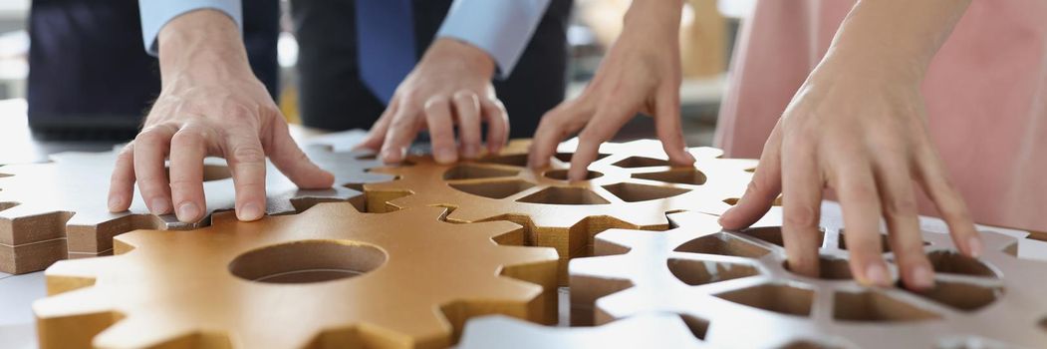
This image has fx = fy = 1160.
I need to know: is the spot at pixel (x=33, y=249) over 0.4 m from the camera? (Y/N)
Y
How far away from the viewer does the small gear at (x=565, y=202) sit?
roughly 0.861 m
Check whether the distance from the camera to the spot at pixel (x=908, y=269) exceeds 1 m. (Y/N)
N
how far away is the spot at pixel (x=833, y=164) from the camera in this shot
roughly 0.626 m
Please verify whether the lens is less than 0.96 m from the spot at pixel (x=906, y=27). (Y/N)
Y
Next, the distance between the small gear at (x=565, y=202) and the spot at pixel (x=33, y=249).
roughly 0.363 m
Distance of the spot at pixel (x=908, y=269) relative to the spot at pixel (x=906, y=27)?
roughly 0.165 m
